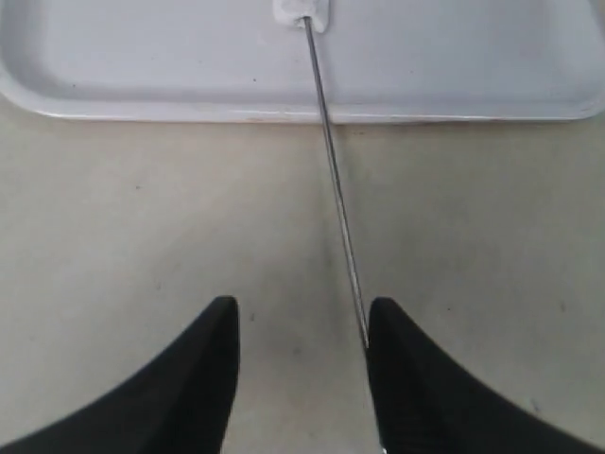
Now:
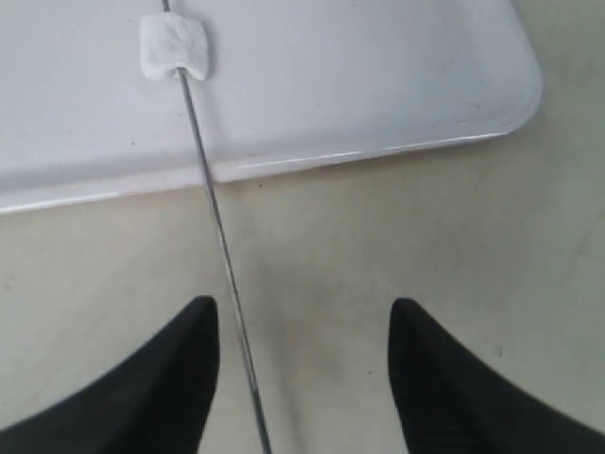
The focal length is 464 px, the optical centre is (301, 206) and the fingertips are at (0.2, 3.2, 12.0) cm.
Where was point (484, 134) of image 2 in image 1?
[565, 117]
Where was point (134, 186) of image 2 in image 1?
[259, 115]
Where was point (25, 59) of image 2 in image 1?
out of view
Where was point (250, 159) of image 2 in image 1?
[357, 107]
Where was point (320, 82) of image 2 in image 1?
[420, 50]
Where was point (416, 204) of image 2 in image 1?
[497, 171]
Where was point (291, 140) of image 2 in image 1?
[393, 97]
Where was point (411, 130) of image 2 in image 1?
[497, 104]
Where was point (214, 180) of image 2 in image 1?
[329, 120]
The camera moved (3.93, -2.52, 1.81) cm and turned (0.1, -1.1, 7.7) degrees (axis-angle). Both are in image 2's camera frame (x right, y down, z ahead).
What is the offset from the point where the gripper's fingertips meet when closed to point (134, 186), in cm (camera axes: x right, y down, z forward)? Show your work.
In image 1: (259, 115)
Lens distortion: small
Corrected for the turn = (259, 115) rotated by (-0.1, 1.1, -7.7) degrees = (256, 122)
Parallax in x = 256 - 134 = 122 px
Pixels from centre = 256 - 301 = -45 px
Depth = (focal length * move right - pixels from centre * move ahead) / parallax = (464 * 3.93 - (-45) * 1.81) / 122 = (1823.52 - (-81.45)) / 122 = 1904.97 / 122 = 15.6 cm
Right of the camera = (x - centre x) * depth / focal length = (134 - 301) * 15.6 / 464 = -5.6 cm
Down from the camera = (y - centre y) * depth / focal length = (186 - 206) * 15.6 / 464 = -0.7 cm
Offset = (right, down, depth) - fingertips = (-5.6, -0.7, 15.6) - (0.2, 3.2, 12.0) = (-5.8, -3.9, 3.6) cm
If I closed now, would that point be between the fingertips? no
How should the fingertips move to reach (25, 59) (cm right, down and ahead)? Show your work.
In image 1: out of view, so can't triangulate
Depth: about 17.0 cm
Right of the camera = (x - centre x) * depth / focal length = (25 - 301) * 17.0 / 464 = -10.1 cm
Down from the camera = (y - centre y) * depth / focal length = (59 - 206) * 17.0 / 464 = -5.4 cm
Offset = (right, down, depth) - fingertips = (-10.1, -5.4, 17.0) - (0.2, 3.2, 12.0) = (-10.3, -8.6, 5.0) cm
If I closed now, would that point be between the fingertips? no
